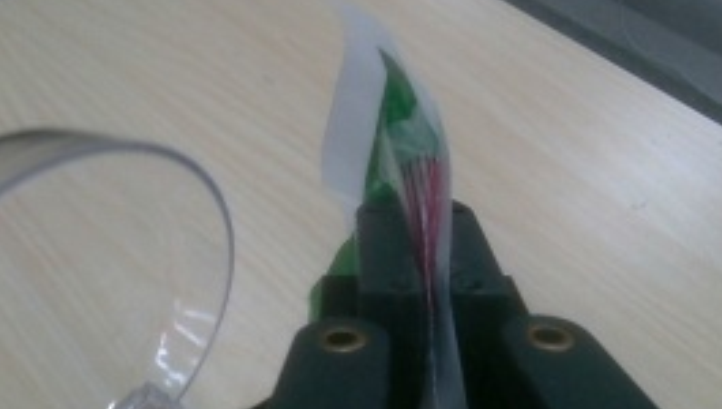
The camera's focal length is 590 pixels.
* **camera depth of point (x=6, y=20):** 38.3cm
* **sensor-to-point (x=132, y=216) distance:** 30.2cm
* **point (x=132, y=9) observed depth:** 40.4cm
* **viewer distance to point (x=393, y=25):** 42.6cm
* **dist point (x=6, y=20) to point (x=132, y=9):** 7.9cm
* **point (x=200, y=143) compared to point (x=69, y=334), nearer:** Point (x=69, y=334)
* **point (x=668, y=366) depth:** 28.2cm
